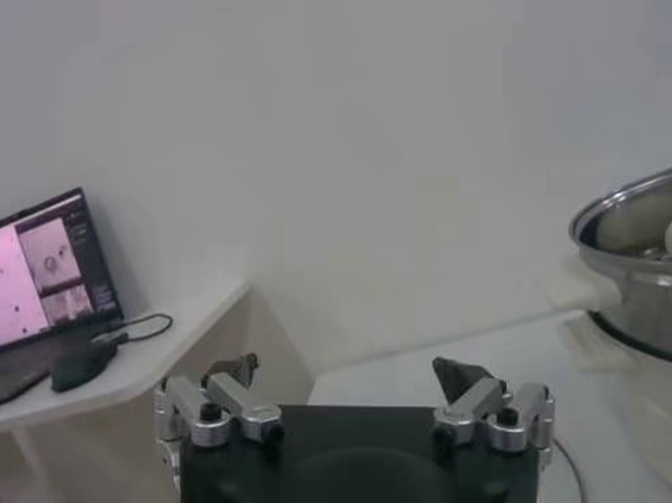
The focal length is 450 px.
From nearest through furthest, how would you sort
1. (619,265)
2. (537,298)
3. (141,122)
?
1. (619,265)
2. (537,298)
3. (141,122)

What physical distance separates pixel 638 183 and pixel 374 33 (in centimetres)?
41.4

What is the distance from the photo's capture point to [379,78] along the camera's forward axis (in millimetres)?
679

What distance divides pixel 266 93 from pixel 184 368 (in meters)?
0.542

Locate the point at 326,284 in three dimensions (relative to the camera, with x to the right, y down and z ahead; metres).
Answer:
(-0.017, 0.058, 0.779)

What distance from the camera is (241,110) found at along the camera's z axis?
2.407ft

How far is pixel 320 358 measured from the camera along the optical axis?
818 millimetres

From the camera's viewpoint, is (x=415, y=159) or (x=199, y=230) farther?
(x=199, y=230)

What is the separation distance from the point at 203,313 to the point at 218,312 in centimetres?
2.2

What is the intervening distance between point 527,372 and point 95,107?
81.8 centimetres

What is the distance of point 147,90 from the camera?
29.81 inches

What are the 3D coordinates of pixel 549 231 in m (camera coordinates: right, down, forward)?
(0.324, -0.030, 0.686)

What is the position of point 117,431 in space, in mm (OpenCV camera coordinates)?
(-476, 390, 960)

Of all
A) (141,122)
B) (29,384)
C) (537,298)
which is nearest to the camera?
(29,384)

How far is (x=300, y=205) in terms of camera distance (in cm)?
75.4

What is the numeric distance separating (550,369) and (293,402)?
468 millimetres

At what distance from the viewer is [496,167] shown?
67.8cm

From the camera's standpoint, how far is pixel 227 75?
724 millimetres

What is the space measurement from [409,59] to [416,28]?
0.043m

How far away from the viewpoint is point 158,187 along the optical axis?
2.614 ft

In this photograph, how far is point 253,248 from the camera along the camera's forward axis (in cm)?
78.9

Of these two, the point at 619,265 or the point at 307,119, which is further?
the point at 307,119

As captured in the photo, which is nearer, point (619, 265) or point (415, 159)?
point (619, 265)
